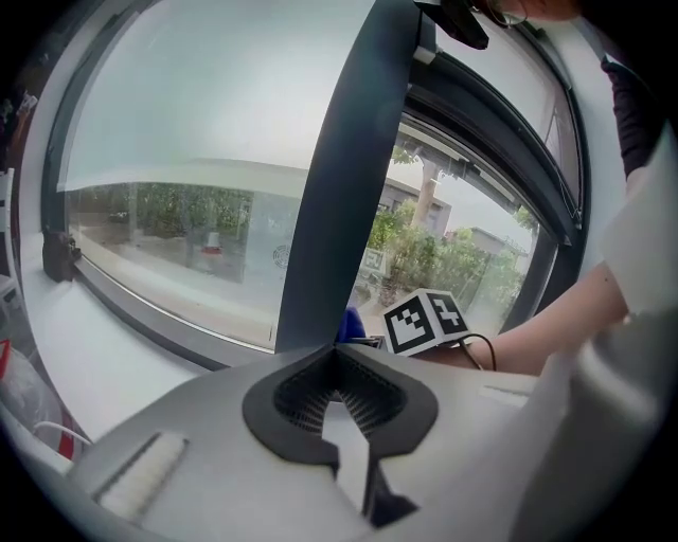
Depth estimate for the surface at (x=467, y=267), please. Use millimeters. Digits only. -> 402
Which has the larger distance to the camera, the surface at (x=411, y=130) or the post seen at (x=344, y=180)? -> surface at (x=411, y=130)
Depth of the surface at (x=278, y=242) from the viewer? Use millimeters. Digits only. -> 314
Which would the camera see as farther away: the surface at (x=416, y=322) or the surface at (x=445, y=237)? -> surface at (x=445, y=237)
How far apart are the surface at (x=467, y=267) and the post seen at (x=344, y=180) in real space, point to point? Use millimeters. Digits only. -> 469
